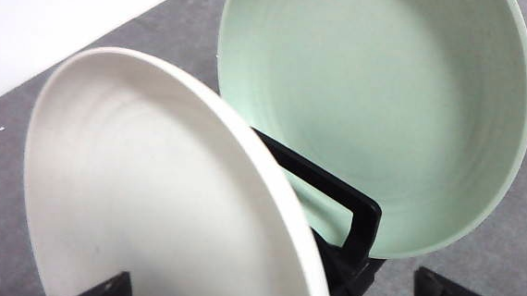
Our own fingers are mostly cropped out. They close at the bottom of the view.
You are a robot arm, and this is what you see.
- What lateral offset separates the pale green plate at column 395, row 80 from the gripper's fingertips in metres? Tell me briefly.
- Should be 0.067 meters to the right.
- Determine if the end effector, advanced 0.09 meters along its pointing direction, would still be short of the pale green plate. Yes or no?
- Yes.
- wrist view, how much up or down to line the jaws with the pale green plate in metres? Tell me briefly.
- Jog 0.052 meters up.
